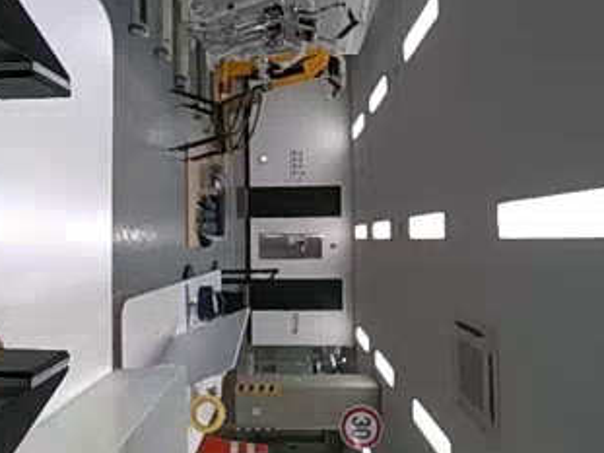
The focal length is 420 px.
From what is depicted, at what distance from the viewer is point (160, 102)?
351.9 cm

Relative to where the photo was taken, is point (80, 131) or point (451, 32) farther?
point (451, 32)

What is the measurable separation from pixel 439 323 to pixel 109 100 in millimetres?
4825

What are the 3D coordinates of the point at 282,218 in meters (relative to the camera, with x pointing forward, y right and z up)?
(10.580, -0.512, 0.196)

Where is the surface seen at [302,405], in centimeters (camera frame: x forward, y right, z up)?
(775.6, -1.6, -328.8)

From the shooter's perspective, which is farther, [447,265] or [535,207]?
[447,265]

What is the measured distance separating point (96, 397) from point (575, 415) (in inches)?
117.86

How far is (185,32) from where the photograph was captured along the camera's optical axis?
4.01 m

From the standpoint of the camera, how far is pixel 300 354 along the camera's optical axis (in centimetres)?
1050.8

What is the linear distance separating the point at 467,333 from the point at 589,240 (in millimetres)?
1818

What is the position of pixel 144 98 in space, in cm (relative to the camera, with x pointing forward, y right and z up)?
(312.8, -121.5, 99.1)

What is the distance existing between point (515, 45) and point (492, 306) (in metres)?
2.04

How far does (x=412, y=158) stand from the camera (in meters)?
5.88

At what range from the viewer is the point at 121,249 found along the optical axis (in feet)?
8.89

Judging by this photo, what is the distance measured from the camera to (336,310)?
10.58 metres

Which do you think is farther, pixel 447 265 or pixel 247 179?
pixel 247 179

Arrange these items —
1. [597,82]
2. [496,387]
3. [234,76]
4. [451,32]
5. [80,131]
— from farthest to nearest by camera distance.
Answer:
[234,76] > [451,32] > [496,387] > [597,82] > [80,131]

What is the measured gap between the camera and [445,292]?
4.66 m

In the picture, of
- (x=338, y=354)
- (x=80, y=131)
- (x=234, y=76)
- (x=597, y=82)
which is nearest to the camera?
(x=80, y=131)

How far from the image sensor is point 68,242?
1.371 feet

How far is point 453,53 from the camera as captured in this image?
14.478 feet

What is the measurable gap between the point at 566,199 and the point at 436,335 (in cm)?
271.2

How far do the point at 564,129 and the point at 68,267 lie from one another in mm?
3007
